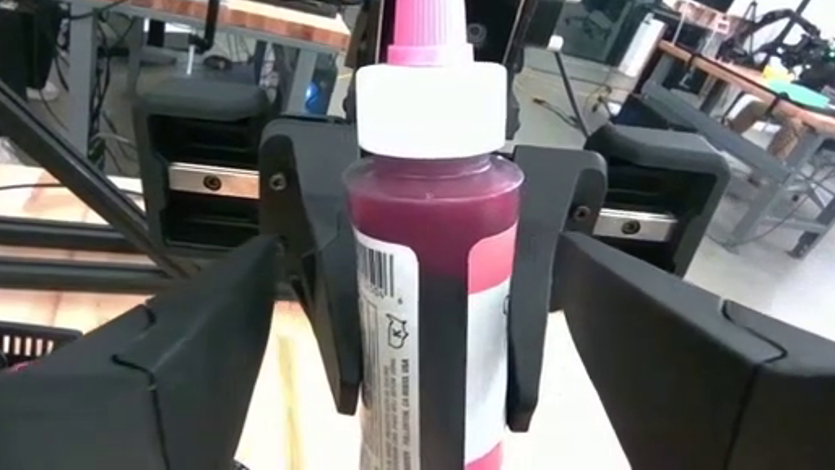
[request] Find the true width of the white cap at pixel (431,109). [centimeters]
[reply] 1.5 cm.
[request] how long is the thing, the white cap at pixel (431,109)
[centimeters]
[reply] 2.6 cm.
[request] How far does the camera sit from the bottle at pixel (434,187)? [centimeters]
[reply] 9.1 cm.
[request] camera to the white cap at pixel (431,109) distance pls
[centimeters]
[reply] 8.9 cm.
